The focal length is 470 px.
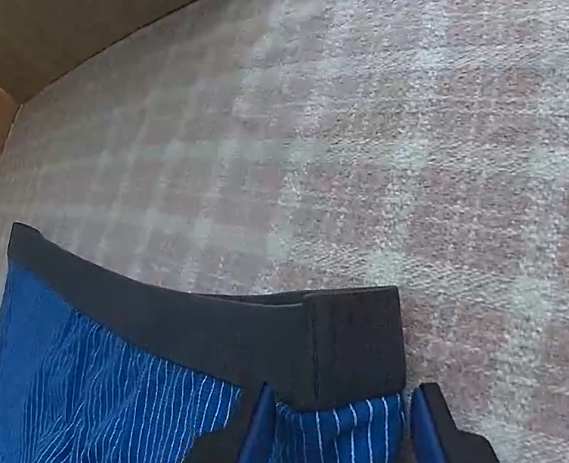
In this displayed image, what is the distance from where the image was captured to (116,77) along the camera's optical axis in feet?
1.21

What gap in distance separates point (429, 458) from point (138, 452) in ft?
0.49

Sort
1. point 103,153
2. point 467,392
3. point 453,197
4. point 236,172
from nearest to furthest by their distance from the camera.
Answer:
point 467,392, point 453,197, point 236,172, point 103,153

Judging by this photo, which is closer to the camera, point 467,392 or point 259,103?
point 467,392

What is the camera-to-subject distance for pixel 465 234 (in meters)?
0.14

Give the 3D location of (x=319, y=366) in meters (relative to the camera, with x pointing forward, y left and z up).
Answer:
(0.128, -0.009, -0.038)

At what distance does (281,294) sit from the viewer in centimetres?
16.8

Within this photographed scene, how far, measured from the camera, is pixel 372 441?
122 mm

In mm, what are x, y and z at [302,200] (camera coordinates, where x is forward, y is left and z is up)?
(182, -7, 12)

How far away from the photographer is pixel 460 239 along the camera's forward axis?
0.443ft

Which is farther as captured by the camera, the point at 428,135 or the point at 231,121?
the point at 231,121

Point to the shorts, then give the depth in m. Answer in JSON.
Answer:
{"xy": [136, 411], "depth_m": 0.197}

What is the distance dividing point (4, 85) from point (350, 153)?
649 mm

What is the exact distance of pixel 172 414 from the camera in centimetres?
18.4

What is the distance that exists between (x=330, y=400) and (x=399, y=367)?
0.02m

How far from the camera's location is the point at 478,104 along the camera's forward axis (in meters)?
0.14

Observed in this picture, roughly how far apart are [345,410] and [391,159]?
87 millimetres

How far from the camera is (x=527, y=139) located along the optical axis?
13.0cm
